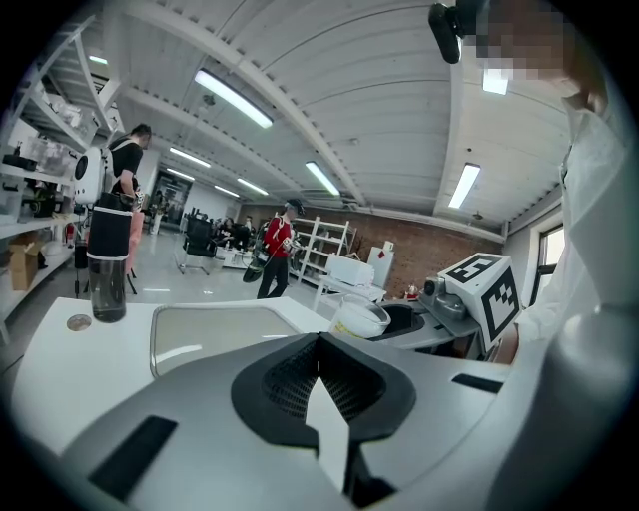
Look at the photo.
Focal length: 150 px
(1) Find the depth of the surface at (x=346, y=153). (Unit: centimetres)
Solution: 249.7cm.
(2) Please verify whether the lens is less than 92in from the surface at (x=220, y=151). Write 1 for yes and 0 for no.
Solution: 0
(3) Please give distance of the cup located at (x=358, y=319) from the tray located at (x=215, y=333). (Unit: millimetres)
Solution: 345mm.
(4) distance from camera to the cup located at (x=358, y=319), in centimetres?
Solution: 14.1cm.
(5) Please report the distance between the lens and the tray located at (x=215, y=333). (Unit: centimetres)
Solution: 29.2cm.
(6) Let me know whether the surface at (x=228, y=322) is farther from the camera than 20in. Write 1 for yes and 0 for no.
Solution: 0
